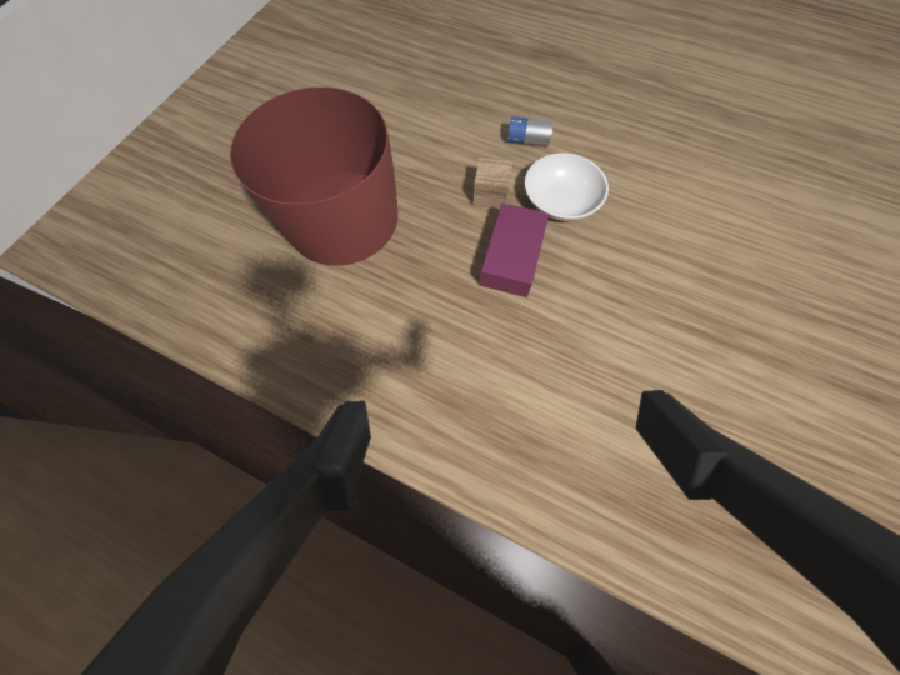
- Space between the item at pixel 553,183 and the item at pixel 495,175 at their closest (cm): 2.0
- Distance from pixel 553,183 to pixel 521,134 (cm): 8.5
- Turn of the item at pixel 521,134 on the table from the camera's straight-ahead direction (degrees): 78
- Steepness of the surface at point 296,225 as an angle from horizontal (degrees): 88
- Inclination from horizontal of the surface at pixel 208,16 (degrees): 90
